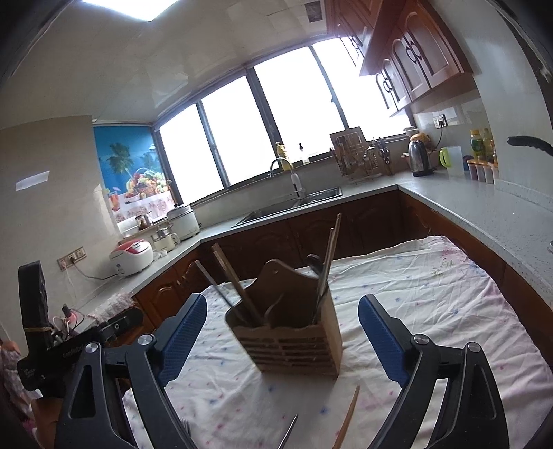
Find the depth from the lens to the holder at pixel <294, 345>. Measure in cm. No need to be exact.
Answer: Looks like 27 centimetres.
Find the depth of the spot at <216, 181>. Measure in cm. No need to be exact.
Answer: Looks like 215 centimetres.
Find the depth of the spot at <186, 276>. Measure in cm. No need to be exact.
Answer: Looks like 133 centimetres.
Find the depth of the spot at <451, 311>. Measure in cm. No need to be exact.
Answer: Looks like 27 centimetres.
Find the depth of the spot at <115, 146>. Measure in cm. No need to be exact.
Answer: Looks like 150 centimetres.
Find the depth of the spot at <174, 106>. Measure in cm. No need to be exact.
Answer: Looks like 189 centimetres.
